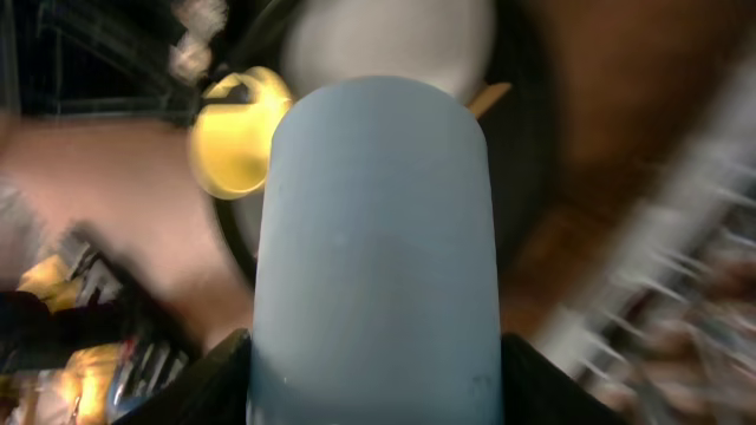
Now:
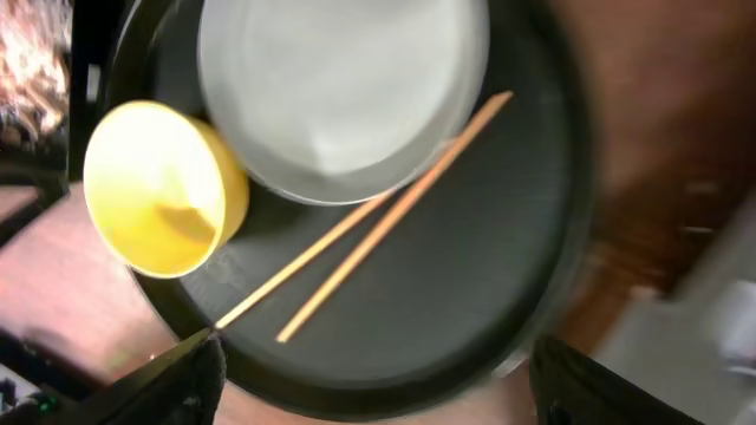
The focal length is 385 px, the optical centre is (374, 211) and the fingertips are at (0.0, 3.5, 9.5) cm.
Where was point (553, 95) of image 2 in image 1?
[534, 90]
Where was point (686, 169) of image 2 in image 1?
[634, 152]
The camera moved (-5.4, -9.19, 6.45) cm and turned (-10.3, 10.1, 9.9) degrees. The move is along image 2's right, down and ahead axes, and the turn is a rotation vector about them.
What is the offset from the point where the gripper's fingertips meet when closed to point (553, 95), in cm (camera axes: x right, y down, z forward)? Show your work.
In image 1: (534, 90)
Lens distortion: small
With the camera's turn undone = (534, 90) rotated by (10.3, -10.1, -9.9) degrees = (439, -4)
Parallax in x = 439 − 553 = -114 px
Pixels from centre = 439 − 374 = 65 px
Depth = (focal length × move right − pixels from centre × move ahead) ÷ parallax = (385 × (-5.4) − 65 × 6.45) ÷ (-114) = (-2079 − 419.25) ÷ (-114) = -2498.25 ÷ (-114) = 21.9 cm
Right of the camera ≈ 10.3 cm
Down from the camera ≈ -6.7 cm
Offset = (right, down, depth) − fingertips = (10.3, -6.7, 21.9) − (0.0, 3.5, 9.5) = (10.3, -10.2, 12.4) cm
Would the fingertips close on that exact spot? no
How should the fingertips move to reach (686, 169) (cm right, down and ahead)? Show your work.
In image 1: (634, 152)
Lens distortion: small
With the camera's turn undone = (634, 152) rotated by (10.3, -10.1, -9.9) degrees = (537, 51)
Parallax in x = 537 − 686 = -149 px
Pixels from centre = 537 − 374 = 163 px
Depth = (focal length × move right − pixels from centre × move ahead) ÷ parallax = (385 × (-5.4) − 163 × 6.45) ÷ (-149) = (-2079 − 1051.35) ÷ (-149) = -3130.35 ÷ (-149) = 21.0 cm
Right of the camera ≈ 17.3 cm
Down from the camera ≈ -2.3 cm
Offset = (right, down, depth) − fingertips = (17.3, -2.3, 21.0) − (0.0, 3.5, 9.5) = (17.3, -5.8, 11.5) cm
Would the fingertips close on that exact spot? no
